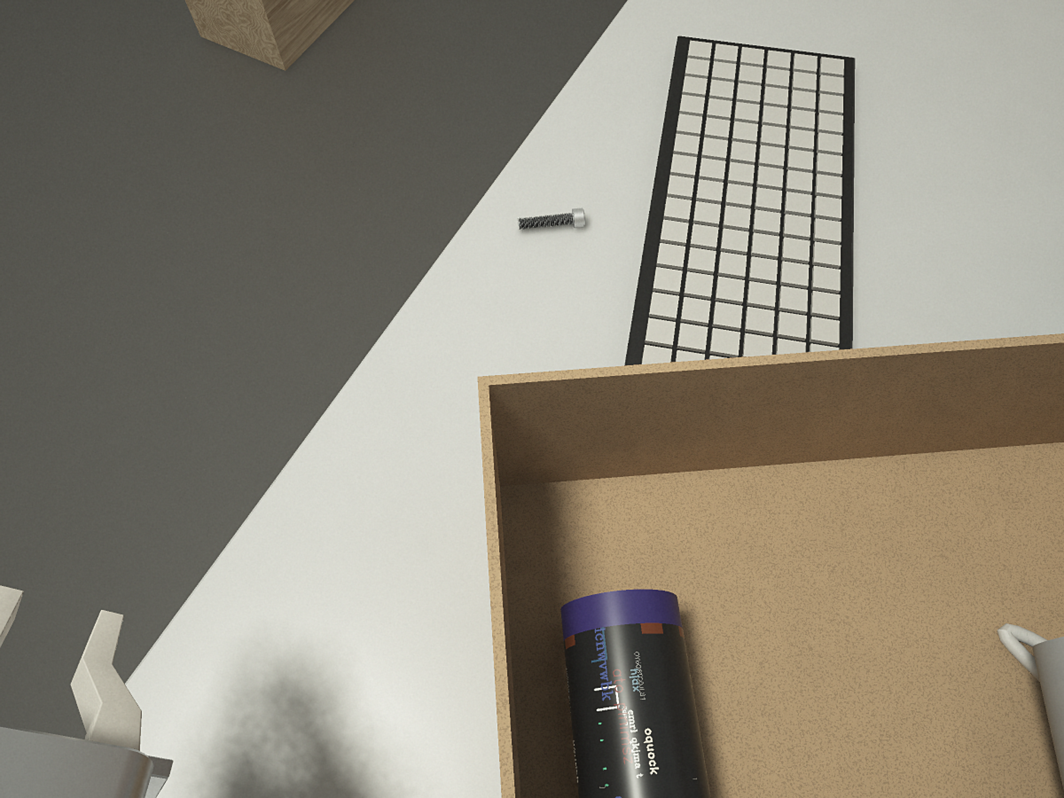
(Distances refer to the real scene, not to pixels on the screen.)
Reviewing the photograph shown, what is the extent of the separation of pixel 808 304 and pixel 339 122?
1.417 m

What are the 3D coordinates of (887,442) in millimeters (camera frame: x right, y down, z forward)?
(192, 24, 427)

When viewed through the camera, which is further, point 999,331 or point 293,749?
point 999,331

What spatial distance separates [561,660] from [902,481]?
0.212 metres

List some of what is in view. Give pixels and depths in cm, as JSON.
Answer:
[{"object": "keyboard", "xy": [749, 207], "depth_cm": 51.2}]

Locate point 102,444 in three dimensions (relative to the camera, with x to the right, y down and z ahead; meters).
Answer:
(-0.718, 0.076, 1.325)

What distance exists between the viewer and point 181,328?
1.430 metres

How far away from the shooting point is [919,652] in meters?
0.395

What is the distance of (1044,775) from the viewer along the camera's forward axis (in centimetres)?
36.9

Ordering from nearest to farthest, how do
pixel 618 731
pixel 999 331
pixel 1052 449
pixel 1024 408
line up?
1. pixel 618 731
2. pixel 1024 408
3. pixel 1052 449
4. pixel 999 331

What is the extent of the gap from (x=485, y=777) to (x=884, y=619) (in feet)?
0.700

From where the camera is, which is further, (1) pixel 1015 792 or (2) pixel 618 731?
(1) pixel 1015 792

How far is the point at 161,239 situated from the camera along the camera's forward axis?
152.3 cm

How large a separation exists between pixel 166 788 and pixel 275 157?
1464 mm

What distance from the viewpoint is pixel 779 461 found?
0.438m

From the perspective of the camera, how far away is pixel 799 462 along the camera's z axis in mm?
442

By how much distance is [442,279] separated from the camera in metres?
0.505

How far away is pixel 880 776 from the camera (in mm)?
369
